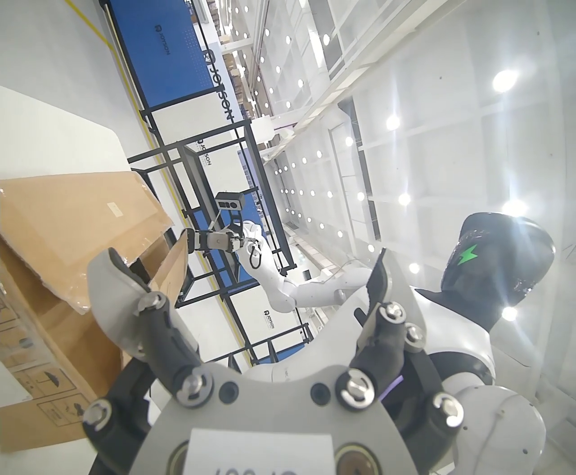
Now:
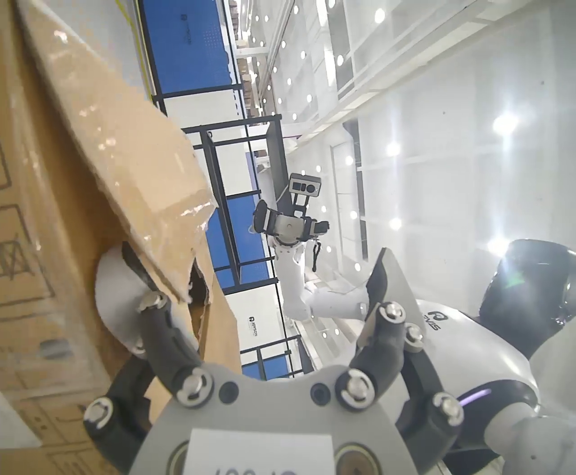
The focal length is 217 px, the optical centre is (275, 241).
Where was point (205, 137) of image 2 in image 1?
[183, 151]
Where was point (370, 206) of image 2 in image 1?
[377, 185]
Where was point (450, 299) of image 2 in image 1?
hidden
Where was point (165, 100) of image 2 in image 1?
[153, 113]
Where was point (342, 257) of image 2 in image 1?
[355, 240]
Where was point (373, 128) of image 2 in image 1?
[370, 104]
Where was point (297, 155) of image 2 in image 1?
[296, 143]
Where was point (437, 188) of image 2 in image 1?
[443, 157]
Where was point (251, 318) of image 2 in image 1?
[266, 312]
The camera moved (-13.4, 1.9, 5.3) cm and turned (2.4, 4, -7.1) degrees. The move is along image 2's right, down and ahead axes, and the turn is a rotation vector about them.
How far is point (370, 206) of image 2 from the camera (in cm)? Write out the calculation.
Match in image 1: (377, 185)
Lens distortion: small
Without the rotation = (377, 185) rotated by (-2.4, -4, 7.1) degrees = (364, 208)
Disparity in x = 364 − 370 = -6 px, too small to triangulate
Depth by eye ≈ 518.1 cm
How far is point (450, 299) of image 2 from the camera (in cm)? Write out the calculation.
Match in image 1: hidden, so can't triangulate
Depth by eye ≈ 413.1 cm
